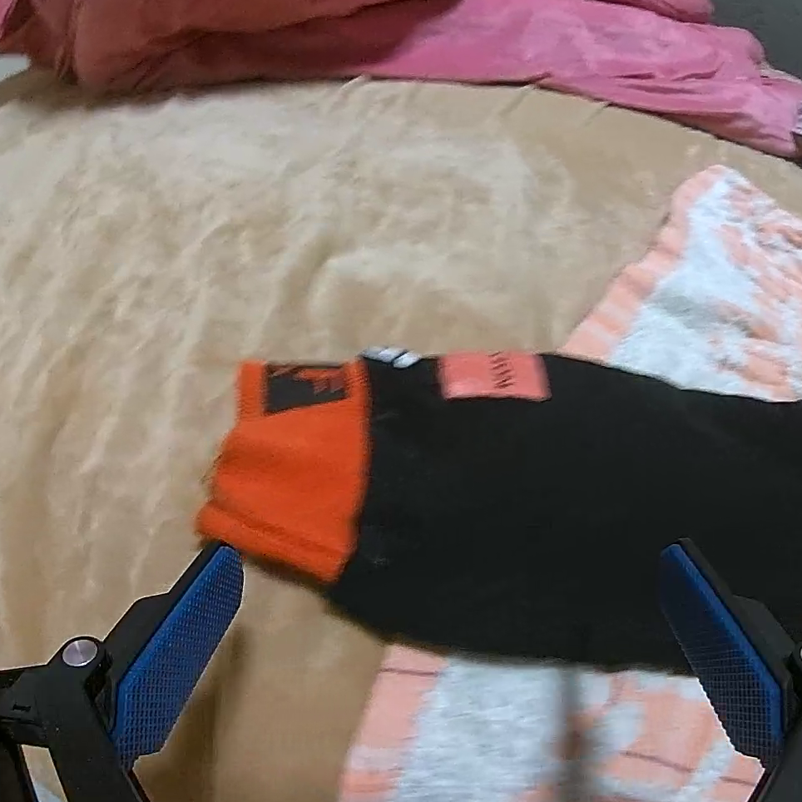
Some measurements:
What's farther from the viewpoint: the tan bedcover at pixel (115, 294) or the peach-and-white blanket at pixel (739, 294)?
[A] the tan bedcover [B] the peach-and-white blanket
[B]
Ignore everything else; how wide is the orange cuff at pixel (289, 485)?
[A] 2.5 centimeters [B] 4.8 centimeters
[B]
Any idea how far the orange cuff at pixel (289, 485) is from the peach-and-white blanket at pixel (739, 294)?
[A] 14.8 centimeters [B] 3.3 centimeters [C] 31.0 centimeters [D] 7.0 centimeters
[C]
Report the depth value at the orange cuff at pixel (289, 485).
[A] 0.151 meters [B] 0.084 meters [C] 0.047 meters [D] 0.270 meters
[A]
